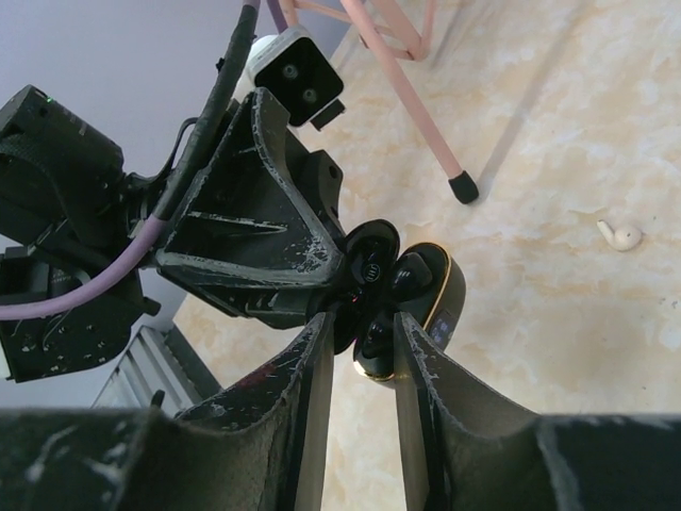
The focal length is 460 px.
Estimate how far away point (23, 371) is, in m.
0.264
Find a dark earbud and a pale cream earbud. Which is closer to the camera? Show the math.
Dark earbud: at (411, 277), depth ≈ 16.0 cm
Pale cream earbud: at (625, 238), depth ≈ 30.3 cm
Depths: 16.0 < 30.3
Closer to the camera: dark earbud
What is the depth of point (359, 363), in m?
0.160
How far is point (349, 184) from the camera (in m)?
0.522
